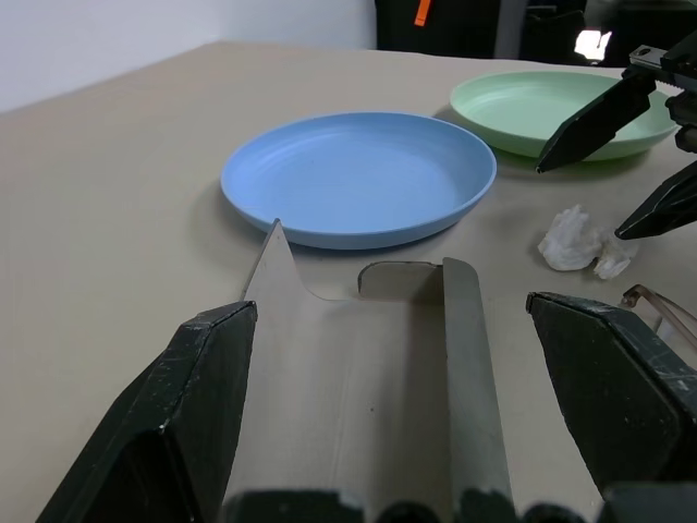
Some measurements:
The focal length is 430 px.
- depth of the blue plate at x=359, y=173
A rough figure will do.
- 33 centimetres.
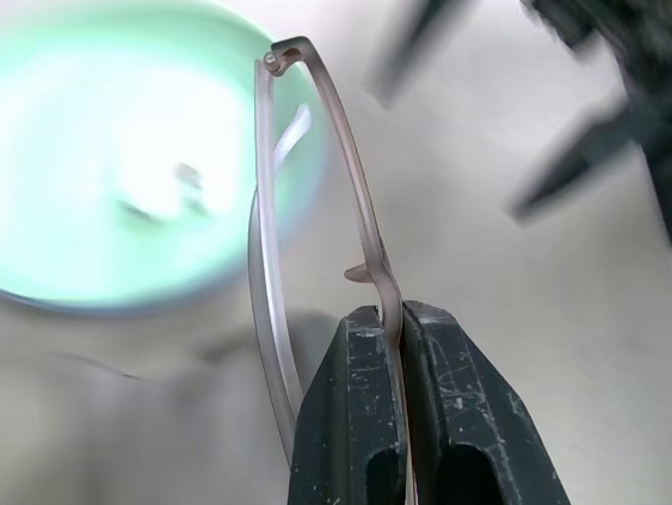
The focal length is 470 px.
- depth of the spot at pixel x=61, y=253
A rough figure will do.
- 21 centimetres.
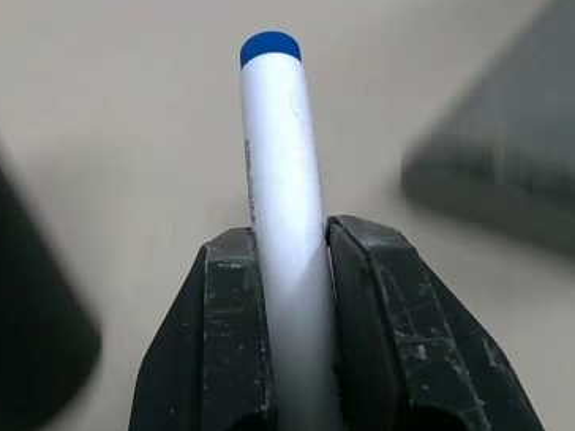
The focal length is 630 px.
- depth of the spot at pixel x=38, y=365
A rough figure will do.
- 16 centimetres.
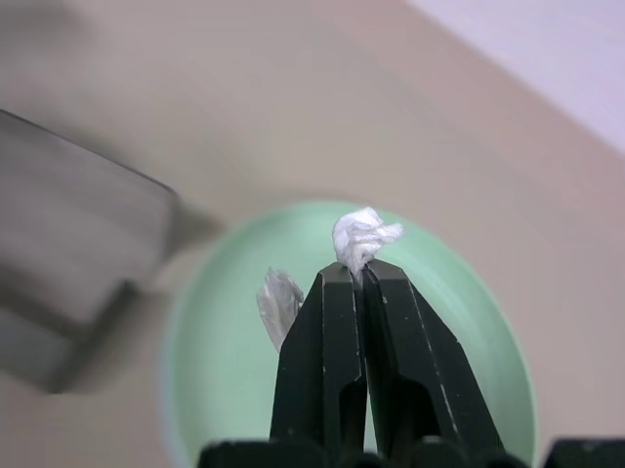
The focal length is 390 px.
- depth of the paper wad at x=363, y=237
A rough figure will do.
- 10 centimetres.
